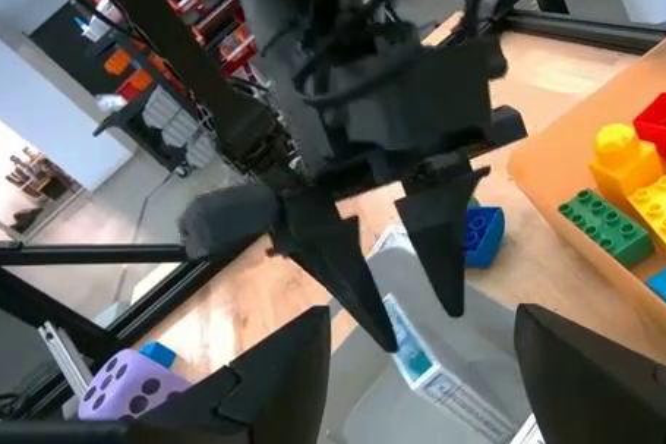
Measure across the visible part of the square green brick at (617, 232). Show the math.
True size ≈ 6.2 cm
Opposite edges: (574, 198), (646, 256)
Size in pixels = √((646 − 574)² + (256 − 198)²) = 92 px
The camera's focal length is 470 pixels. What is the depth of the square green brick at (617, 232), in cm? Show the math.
Distance = focal length × true size / size in pixels = 470 × 6.2 / 92 = 31.7 cm
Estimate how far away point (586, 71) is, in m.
0.469
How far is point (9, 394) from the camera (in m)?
0.750
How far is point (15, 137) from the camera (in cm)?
434.3
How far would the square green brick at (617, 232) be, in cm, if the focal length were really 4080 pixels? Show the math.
Distance = focal length × true size / size in pixels = 4080 × 6.2 / 92 = 275.0 cm
